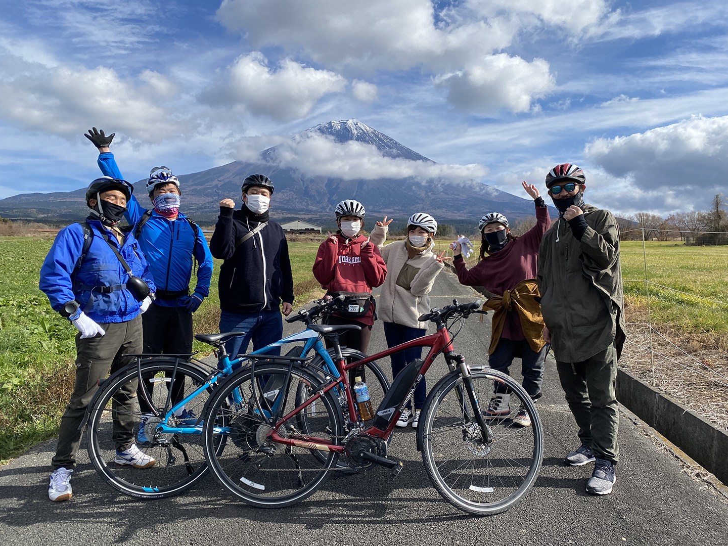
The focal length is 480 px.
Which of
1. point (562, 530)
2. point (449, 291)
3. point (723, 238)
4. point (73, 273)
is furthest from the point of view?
point (449, 291)

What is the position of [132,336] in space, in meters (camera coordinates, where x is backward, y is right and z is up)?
(-3.61, -1.74, -0.48)

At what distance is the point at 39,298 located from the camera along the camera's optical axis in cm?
1322

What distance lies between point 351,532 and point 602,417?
6.44ft

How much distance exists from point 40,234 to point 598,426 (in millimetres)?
83994

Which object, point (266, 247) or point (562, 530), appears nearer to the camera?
point (562, 530)

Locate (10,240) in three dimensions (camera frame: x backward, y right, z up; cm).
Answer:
(-5322, -3904, 355)

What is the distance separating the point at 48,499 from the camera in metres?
3.18

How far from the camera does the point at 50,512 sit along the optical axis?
9.93ft

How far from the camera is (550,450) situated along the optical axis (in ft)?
12.7

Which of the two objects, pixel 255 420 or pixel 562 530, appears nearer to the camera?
pixel 562 530

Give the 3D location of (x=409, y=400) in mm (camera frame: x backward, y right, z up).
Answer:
(-3465, 330, -925)

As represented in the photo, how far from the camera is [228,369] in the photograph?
11.6ft

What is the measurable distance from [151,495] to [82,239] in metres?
1.80

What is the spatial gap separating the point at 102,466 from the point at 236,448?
0.90m

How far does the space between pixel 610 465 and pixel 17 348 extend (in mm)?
7885

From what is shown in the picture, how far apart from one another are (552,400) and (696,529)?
2.35m

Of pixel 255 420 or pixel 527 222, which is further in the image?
pixel 527 222

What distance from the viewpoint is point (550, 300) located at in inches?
144

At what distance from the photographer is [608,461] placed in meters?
3.36

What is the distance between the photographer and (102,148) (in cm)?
426

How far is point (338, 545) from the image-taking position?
271cm

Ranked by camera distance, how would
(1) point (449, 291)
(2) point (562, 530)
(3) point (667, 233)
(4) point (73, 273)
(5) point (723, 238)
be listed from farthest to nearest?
(1) point (449, 291) → (5) point (723, 238) → (3) point (667, 233) → (4) point (73, 273) → (2) point (562, 530)
